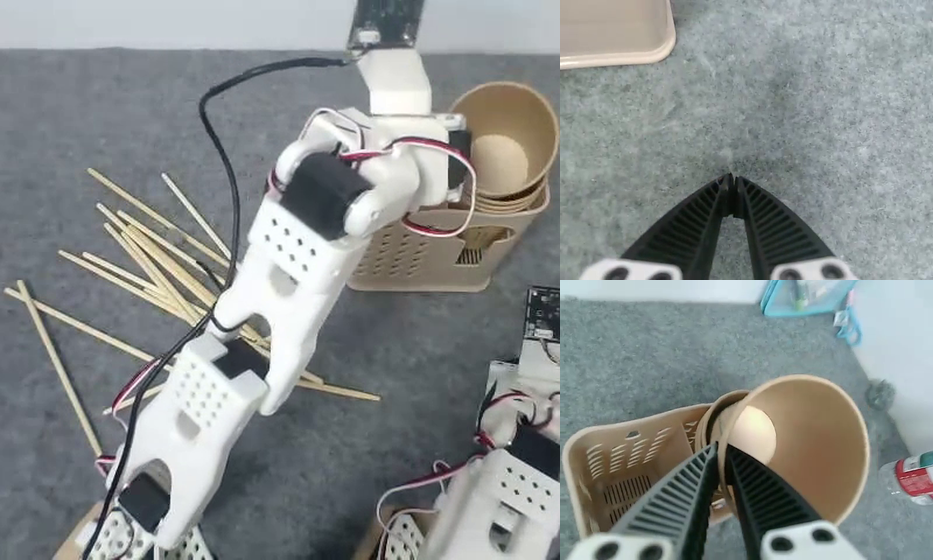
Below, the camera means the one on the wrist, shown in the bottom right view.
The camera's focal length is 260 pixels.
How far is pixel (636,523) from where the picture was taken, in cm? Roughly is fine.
About 8 centimetres
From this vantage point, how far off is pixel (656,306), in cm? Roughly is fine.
About 40 centimetres
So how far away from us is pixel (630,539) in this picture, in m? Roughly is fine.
About 0.07 metres
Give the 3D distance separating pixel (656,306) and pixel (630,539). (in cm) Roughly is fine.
About 39 centimetres
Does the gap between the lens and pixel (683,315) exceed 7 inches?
Yes
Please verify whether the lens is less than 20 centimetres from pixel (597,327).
No
